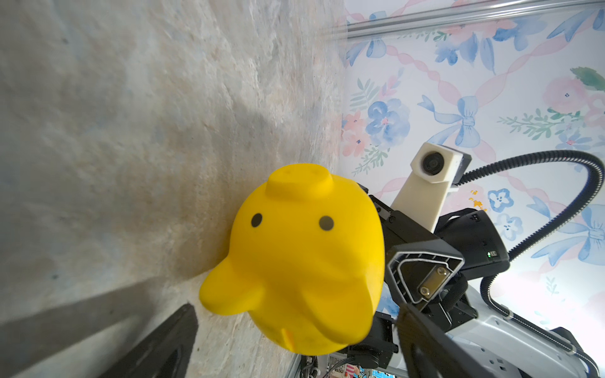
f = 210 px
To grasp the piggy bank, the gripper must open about 8.0 cm.
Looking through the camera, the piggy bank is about 9.2 cm away.
